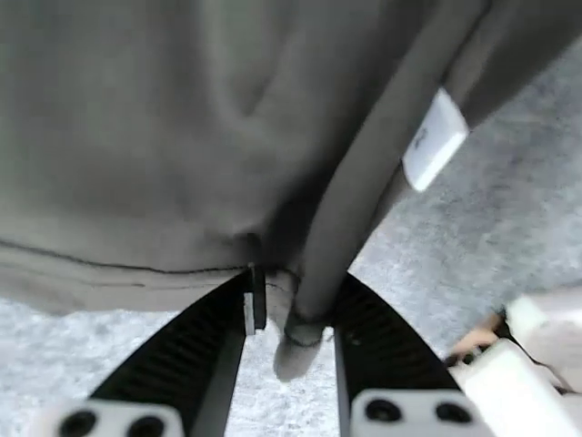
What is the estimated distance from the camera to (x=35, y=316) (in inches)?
5.71

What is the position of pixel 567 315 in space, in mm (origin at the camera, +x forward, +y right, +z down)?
(168, 117, 41)

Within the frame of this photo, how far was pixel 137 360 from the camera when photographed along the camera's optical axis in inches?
3.54

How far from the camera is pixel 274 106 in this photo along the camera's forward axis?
119 millimetres

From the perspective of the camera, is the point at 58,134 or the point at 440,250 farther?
the point at 440,250

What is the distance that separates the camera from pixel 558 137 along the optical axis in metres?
0.145

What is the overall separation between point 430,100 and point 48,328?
0.148 metres

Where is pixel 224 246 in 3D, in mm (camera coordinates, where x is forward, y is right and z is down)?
(137, -19, 10)

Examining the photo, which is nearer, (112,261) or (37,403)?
(112,261)

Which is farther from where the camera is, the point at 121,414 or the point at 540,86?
the point at 540,86

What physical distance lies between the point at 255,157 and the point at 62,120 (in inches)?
2.09

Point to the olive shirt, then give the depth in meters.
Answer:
(183, 137), 0.119 meters

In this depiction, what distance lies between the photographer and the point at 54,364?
0.515 ft

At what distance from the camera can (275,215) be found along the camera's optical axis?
13.3 centimetres

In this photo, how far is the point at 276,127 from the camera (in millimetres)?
121

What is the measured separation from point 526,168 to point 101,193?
144 mm

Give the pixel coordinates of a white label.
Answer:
(436, 140)

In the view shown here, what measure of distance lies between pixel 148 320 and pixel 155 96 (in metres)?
0.082

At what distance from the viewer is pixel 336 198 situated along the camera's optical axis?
5.05 inches
